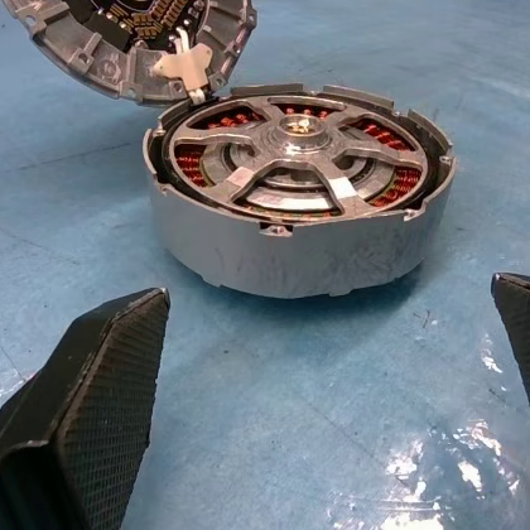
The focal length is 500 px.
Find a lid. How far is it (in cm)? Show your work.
Position in the image: (116, 3)
Edges: (11, 14), (255, 14)
Apparent span = 255 - 11 = 244 px
Real span ~ 8.3 cm
Depth = focal length * real span / apparent span = 500 * 8.3 / 244 = 17.0 cm
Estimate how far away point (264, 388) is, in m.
0.119
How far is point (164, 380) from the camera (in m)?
0.120
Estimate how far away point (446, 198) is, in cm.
13.8
